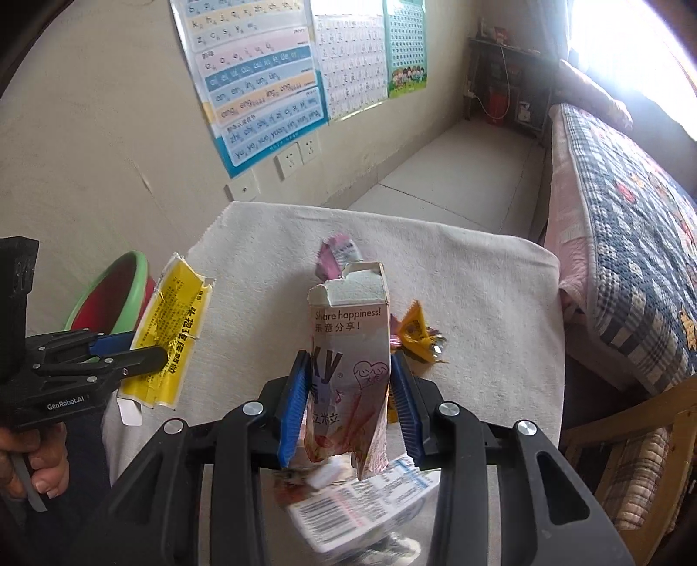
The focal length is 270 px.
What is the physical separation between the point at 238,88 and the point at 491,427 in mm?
741

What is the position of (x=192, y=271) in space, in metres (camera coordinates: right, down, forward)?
(-0.113, -0.016, 0.170)

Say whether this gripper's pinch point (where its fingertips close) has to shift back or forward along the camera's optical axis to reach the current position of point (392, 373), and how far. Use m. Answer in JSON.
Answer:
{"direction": "back", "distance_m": 0.020}

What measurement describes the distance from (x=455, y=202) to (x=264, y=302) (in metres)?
1.039

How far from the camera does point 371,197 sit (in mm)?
1118

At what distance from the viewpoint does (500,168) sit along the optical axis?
47.75 inches

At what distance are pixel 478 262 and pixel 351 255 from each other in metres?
0.165

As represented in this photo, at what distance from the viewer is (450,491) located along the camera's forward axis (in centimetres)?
4.6

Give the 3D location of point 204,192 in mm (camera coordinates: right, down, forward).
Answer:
(-360, -253, 567)

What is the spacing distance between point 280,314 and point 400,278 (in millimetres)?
144

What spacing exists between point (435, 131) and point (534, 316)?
1.594 m

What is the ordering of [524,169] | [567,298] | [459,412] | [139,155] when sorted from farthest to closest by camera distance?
[524,169]
[139,155]
[567,298]
[459,412]

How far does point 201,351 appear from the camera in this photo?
278mm

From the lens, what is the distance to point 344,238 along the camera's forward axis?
29.6 centimetres

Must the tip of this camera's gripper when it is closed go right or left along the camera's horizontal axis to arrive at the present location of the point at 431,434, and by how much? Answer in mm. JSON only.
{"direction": "right", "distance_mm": 24}

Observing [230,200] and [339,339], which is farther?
[230,200]

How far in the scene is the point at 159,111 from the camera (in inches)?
13.92

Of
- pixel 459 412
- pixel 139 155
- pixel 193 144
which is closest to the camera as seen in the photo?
pixel 459 412

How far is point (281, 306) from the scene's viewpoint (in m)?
0.303

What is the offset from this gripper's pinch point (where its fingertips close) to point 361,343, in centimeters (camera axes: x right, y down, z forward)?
(0.4, -1.7, -2.5)

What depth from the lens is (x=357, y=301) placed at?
0.343ft

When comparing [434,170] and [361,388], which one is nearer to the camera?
[361,388]

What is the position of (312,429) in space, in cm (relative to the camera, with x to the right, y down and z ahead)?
(-1.7, 6.1, 11.0)

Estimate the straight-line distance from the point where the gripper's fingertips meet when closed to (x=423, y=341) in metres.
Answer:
0.112

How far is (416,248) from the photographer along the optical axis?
1.080 ft

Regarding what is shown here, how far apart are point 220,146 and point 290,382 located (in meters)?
0.656
